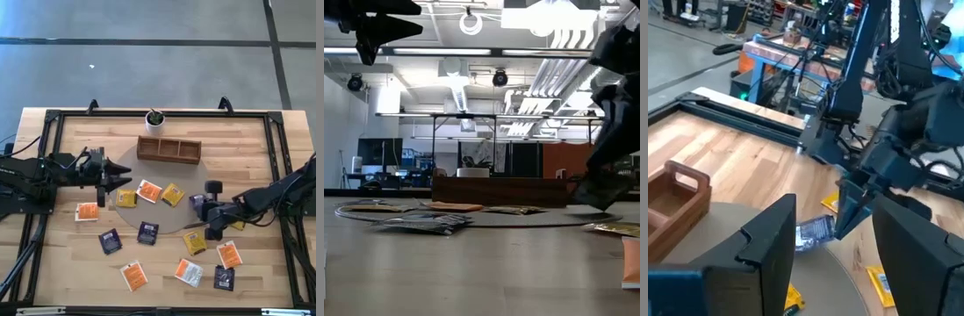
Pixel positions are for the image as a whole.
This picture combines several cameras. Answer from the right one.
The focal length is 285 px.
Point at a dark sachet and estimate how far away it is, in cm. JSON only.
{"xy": [815, 230], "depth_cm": 40.6}
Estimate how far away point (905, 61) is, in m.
0.41
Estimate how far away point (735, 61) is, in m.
4.43
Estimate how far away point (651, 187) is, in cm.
39.6
